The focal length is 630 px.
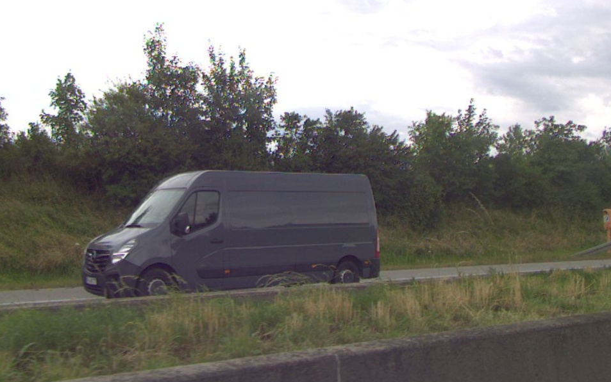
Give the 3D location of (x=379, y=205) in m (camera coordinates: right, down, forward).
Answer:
(1.55, 0.31, 14.06)

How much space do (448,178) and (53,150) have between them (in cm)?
2023

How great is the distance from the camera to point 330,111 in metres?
31.6

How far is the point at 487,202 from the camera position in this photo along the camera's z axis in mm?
36760

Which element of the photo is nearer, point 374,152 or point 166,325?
point 166,325

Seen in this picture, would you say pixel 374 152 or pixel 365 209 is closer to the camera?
pixel 365 209

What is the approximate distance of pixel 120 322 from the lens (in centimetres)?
314

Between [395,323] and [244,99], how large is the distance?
25047mm

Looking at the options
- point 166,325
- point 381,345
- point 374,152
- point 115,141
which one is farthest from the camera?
point 374,152

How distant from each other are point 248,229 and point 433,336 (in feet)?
28.6

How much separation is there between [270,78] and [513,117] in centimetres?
2607

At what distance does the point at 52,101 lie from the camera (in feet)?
74.6

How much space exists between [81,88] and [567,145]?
96.0ft

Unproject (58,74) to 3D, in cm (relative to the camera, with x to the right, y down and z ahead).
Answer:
(-945, -432, 2312)

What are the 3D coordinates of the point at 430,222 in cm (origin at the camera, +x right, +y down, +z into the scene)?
(276, 68, 1488)

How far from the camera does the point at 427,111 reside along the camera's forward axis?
111 feet

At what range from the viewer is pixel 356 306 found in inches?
161

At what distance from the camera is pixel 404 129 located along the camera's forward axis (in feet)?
111

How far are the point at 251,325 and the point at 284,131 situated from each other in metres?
25.1

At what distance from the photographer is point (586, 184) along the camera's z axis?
3993cm

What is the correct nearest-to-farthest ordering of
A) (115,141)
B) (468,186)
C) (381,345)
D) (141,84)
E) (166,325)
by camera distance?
(381,345) < (166,325) < (115,141) < (141,84) < (468,186)

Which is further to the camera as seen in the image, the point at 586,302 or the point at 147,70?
the point at 147,70

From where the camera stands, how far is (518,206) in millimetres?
37914
